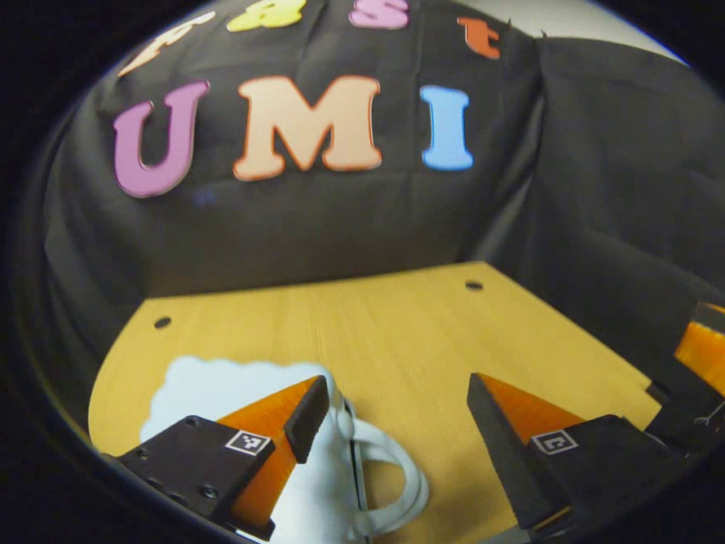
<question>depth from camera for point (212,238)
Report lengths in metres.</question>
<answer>0.592m or so.</answer>
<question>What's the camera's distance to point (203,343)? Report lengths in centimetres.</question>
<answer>The depth is 47.8cm.</answer>
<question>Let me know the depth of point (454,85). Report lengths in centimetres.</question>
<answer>The camera is 54.5cm from point (454,85).</answer>
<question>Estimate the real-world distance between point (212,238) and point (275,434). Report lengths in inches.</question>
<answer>Approximately 25.4in.</answer>
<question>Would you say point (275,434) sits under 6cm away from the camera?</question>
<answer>No.</answer>
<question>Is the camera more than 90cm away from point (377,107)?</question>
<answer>No.</answer>
